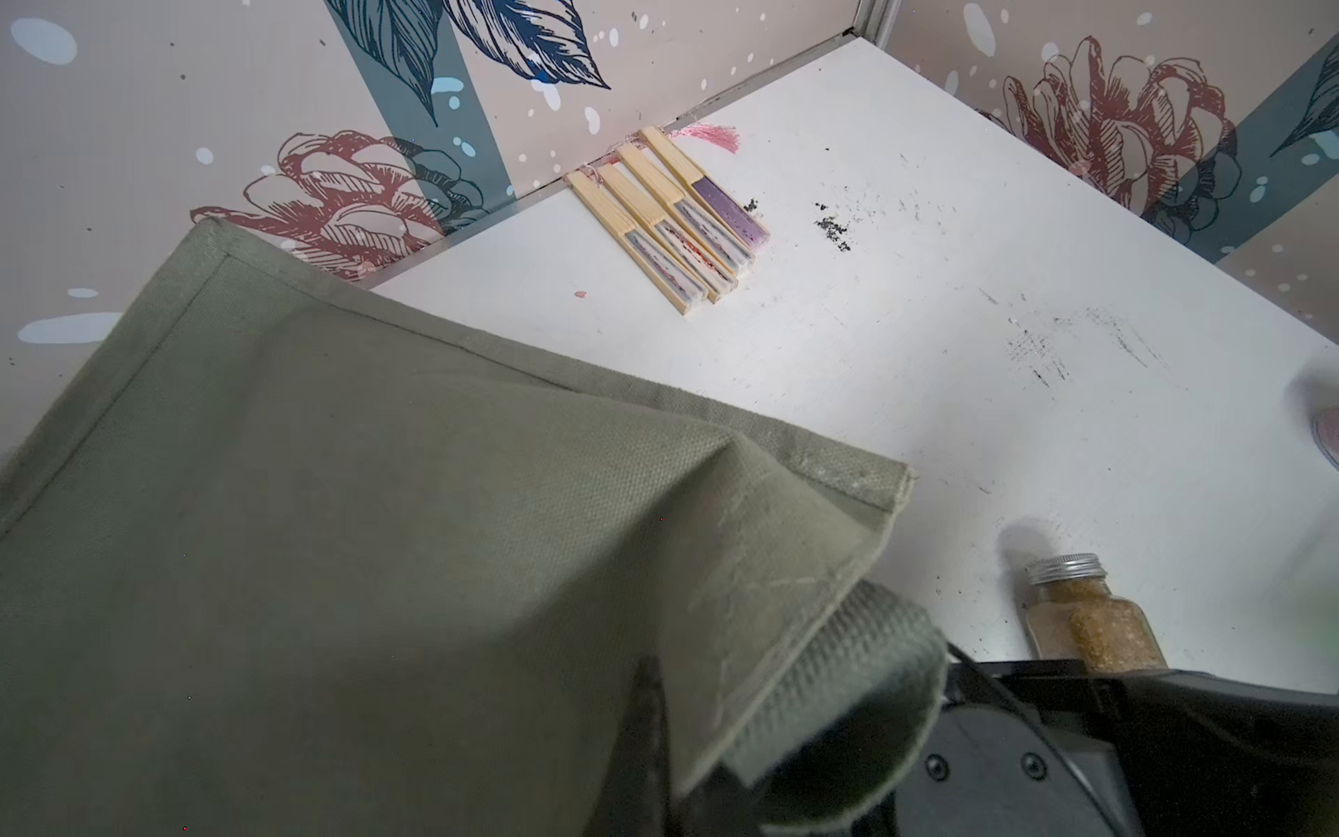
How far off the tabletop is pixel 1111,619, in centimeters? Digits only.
5.0
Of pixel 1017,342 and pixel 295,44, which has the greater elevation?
pixel 295,44
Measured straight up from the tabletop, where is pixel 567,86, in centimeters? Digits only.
6.3
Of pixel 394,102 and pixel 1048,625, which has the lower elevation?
pixel 1048,625
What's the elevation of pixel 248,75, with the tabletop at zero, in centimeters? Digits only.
15.5
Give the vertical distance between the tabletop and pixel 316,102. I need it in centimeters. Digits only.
12.6
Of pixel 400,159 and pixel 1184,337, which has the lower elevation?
pixel 1184,337
